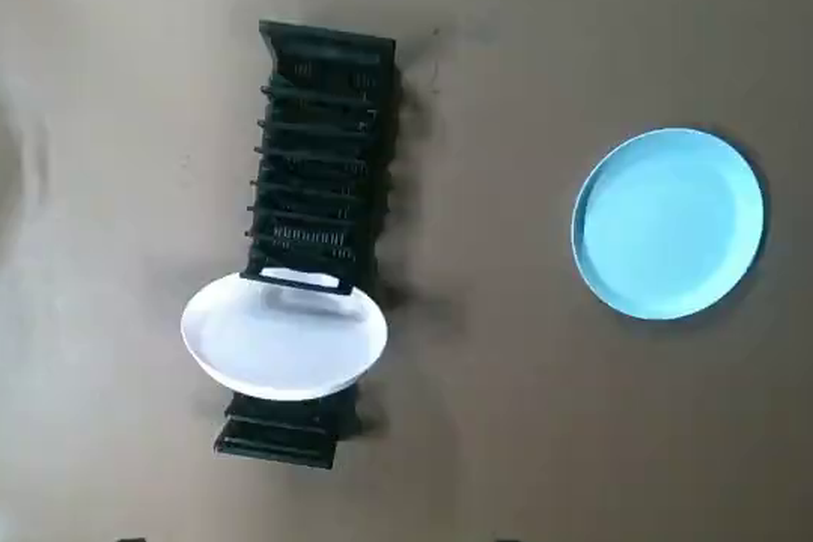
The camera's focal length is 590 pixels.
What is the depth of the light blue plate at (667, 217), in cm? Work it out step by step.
Physical size ≈ 18.3 cm
Edge pixels: (603, 159), (731, 287)
Size in pixels = √((731 - 603)² + (287 - 159)²) = 181 px
Distance from the camera = focal length × physical size / size in pixels = 590 × 18.3 / 181 = 59.7 cm
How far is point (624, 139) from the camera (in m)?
0.574
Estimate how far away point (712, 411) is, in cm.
62.4
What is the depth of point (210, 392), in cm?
65.1
